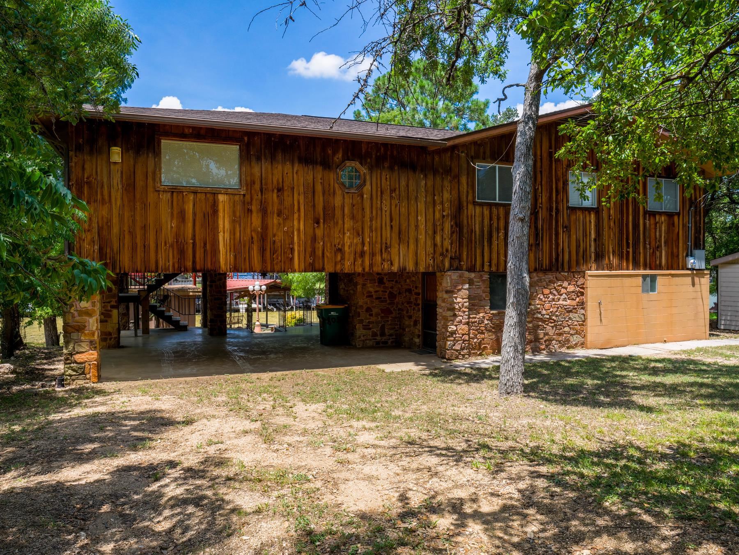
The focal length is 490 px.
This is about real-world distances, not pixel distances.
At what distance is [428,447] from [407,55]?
16.4 feet

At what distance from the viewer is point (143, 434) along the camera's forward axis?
18.8 ft

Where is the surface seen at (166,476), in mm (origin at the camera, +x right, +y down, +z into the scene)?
(-1873, 1831, 4469)

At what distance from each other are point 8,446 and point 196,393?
295cm

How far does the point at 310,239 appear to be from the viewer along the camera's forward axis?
9.83 metres

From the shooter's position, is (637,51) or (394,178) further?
(394,178)

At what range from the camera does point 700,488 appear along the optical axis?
4113 mm

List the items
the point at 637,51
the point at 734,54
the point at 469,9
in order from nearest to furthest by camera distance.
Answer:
the point at 734,54 → the point at 469,9 → the point at 637,51

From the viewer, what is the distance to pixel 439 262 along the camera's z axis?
1092 centimetres

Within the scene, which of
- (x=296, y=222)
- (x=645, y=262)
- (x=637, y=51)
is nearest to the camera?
(x=637, y=51)

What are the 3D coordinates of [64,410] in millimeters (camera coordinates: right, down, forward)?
(-4345, 1885, 6910)

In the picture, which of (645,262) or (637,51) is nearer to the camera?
(637,51)

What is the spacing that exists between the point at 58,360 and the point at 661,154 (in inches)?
511

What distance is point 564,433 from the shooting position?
570cm

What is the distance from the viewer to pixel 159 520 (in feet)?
11.9

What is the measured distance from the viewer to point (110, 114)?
777cm

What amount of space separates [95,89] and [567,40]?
607 centimetres

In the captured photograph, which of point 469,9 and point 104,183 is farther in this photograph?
point 104,183

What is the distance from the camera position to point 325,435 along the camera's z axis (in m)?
5.69

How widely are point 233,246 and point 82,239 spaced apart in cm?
254

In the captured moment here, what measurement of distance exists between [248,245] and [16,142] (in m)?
7.01

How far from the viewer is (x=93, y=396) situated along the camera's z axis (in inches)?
306

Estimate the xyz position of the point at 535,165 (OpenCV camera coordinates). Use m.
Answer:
(4.04, -2.72, 11.84)
